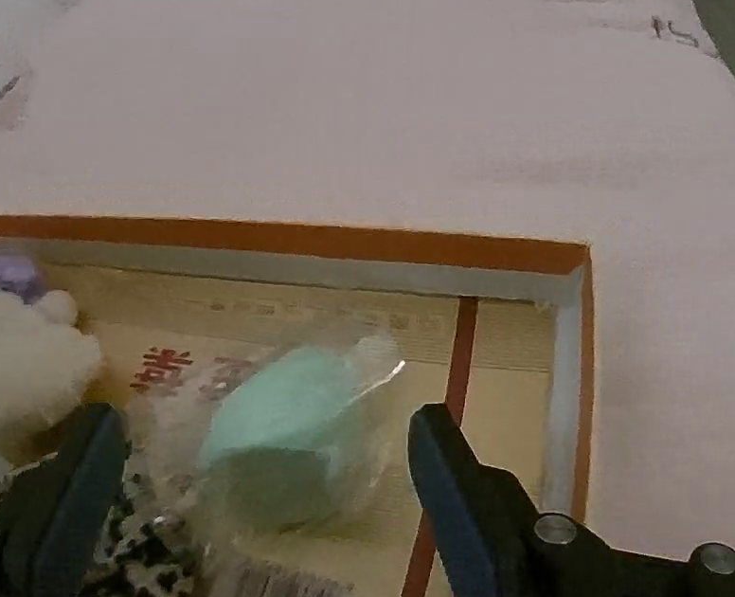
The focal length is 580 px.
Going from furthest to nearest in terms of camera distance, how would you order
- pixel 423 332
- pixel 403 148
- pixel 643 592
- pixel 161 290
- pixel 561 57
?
pixel 561 57 → pixel 403 148 → pixel 161 290 → pixel 423 332 → pixel 643 592

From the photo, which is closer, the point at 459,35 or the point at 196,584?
the point at 196,584

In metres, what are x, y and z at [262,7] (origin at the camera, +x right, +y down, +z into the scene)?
(-0.066, -0.197, 0.356)

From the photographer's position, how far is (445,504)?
9.6cm

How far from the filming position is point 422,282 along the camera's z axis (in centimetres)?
19.4

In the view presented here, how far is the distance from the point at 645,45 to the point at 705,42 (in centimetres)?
5.2

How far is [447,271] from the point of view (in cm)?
18.8

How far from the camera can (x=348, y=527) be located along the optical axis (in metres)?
0.159

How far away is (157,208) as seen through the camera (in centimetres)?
25.6

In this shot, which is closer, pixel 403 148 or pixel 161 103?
pixel 403 148

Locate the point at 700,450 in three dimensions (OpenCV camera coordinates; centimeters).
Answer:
(10.7, 4.8, 16.0)

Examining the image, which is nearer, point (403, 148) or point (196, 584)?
point (196, 584)

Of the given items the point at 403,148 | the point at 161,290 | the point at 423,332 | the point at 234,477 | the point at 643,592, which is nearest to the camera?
the point at 643,592

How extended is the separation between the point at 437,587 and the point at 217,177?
20.0cm

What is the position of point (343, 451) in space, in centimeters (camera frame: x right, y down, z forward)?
(-0.5, 3.8, 14.1)

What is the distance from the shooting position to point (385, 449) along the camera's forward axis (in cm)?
17.1

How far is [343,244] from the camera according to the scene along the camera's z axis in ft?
0.620

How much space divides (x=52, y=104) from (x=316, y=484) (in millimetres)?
335

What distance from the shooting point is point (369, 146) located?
25.8 cm

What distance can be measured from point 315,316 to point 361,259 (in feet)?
0.088

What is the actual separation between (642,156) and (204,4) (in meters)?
0.320

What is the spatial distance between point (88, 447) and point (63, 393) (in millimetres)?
87

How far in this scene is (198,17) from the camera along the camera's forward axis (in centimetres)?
36.6
